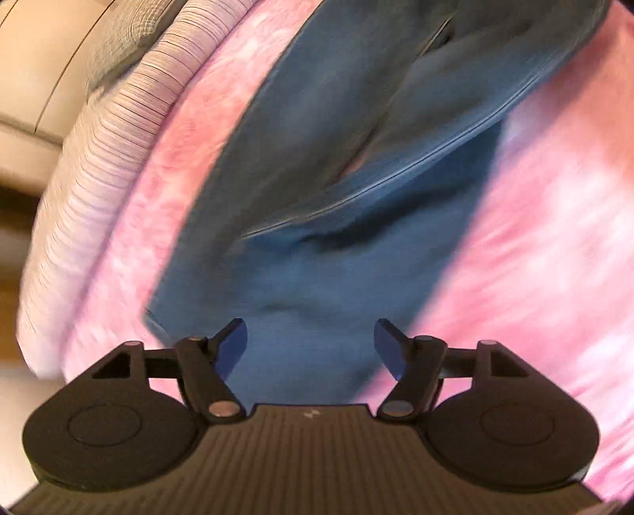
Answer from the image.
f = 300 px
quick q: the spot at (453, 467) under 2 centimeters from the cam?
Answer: no
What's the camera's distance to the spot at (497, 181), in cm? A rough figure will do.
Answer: Estimated at 18 centimeters.
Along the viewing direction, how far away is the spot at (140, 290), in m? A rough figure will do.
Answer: Somewhere near 0.39 meters.
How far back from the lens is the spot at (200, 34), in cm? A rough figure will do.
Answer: Approximately 40 centimeters.
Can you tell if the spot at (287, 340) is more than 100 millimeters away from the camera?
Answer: yes
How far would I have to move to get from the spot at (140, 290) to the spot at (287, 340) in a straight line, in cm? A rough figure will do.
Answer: About 28 centimeters, straight-line.
